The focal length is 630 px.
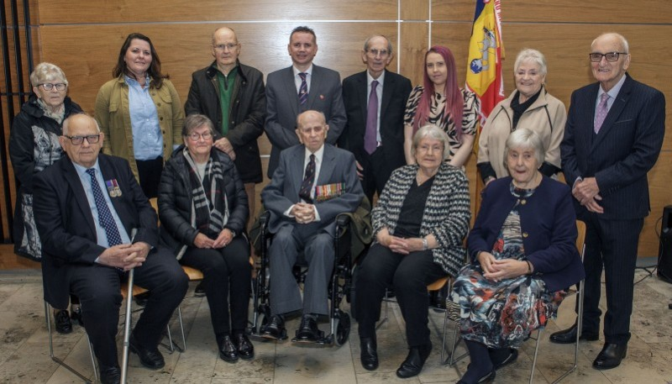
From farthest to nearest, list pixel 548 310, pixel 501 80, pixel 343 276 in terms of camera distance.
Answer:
pixel 501 80 > pixel 343 276 > pixel 548 310

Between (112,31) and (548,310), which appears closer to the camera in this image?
(548,310)

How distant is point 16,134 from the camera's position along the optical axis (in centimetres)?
363

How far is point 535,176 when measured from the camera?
305cm

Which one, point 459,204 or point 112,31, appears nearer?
point 459,204

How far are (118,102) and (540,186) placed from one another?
101 inches

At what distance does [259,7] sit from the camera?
479 cm

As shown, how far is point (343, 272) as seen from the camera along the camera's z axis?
11.4 feet

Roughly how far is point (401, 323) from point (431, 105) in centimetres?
137

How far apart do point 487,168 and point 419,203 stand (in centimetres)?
60

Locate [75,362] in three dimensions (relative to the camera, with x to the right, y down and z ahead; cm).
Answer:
(-141, 92, 339)

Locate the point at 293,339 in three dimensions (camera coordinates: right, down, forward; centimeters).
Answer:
(-22, 77, 324)

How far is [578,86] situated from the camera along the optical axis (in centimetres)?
499

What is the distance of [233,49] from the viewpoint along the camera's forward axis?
4098mm

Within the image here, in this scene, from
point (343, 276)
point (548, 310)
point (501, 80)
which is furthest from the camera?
point (501, 80)

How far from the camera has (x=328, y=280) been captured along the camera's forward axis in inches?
132

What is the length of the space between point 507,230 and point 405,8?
7.79ft

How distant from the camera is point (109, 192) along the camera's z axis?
3.25m

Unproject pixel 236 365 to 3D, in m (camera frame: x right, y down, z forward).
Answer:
(-0.53, 0.92, 3.32)

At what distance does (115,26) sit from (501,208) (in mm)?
3293

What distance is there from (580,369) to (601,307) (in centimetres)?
103

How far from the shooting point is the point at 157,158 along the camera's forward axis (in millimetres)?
4027
